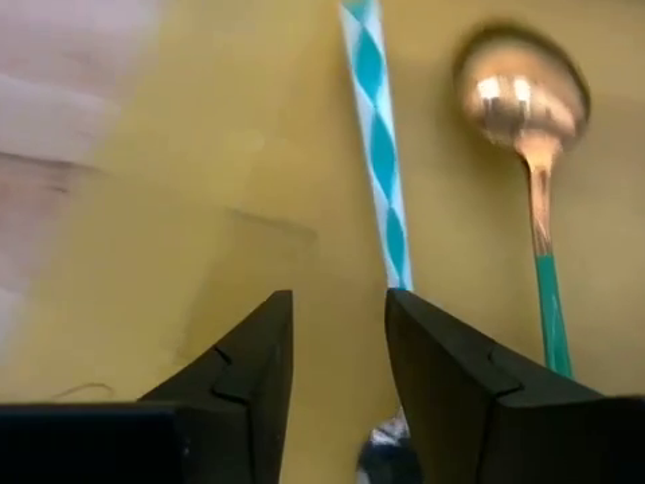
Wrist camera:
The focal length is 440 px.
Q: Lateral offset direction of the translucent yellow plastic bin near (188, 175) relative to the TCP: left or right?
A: left
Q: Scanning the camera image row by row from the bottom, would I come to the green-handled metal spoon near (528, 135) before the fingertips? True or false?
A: false
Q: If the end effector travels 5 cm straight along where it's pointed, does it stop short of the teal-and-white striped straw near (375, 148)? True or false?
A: true
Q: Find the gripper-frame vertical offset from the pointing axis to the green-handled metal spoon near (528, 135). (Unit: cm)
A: 3.8 cm up
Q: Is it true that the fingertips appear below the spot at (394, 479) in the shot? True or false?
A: false
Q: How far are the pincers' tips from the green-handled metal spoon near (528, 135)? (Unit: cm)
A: roughly 8.7 cm
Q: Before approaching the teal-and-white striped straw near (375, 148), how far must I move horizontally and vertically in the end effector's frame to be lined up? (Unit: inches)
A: 0.5 in right; 1.2 in up
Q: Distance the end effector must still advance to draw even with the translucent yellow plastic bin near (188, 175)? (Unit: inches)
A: roughly 3.0 in
